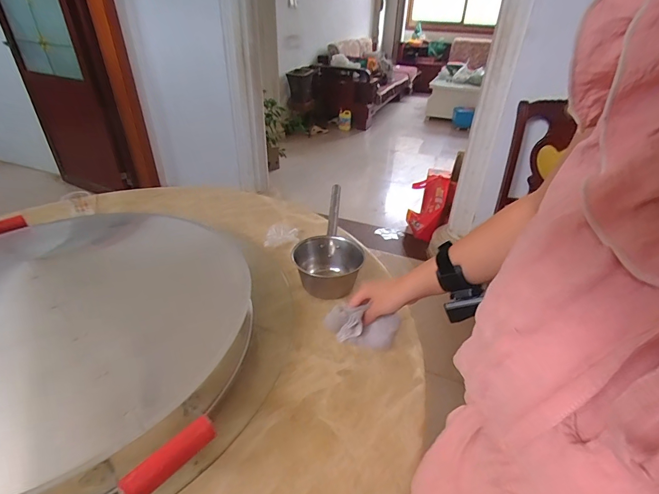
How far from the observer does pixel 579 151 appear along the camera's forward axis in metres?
0.213

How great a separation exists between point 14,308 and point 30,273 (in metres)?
0.058

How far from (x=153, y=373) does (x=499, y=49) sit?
1.758 metres

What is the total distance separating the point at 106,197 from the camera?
108.7 cm

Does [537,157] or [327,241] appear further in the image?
[537,157]

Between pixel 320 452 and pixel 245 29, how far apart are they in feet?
7.698

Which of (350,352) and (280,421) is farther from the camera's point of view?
(350,352)

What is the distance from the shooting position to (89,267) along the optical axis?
0.599m

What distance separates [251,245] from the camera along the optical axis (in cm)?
91.9

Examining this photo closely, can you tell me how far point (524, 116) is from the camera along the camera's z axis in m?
1.542

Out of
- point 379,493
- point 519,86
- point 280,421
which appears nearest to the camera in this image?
point 379,493

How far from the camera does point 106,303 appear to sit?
0.556m

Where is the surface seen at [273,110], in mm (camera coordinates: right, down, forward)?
(-416, -1022, 2729)

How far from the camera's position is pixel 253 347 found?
66.2cm

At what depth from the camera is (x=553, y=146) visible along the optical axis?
159.9cm

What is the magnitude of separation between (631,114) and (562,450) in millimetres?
164

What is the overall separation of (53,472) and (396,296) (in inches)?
17.69

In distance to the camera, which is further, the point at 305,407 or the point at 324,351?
the point at 324,351

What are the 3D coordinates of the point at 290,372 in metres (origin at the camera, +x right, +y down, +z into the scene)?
(-0.067, 0.218, 0.633)

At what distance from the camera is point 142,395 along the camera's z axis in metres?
0.457

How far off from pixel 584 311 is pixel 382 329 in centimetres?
45.2

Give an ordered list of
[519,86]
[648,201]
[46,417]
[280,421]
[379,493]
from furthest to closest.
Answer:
[519,86]
[280,421]
[379,493]
[46,417]
[648,201]

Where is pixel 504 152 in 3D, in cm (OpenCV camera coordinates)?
(83.6, -45.2, 174.8)
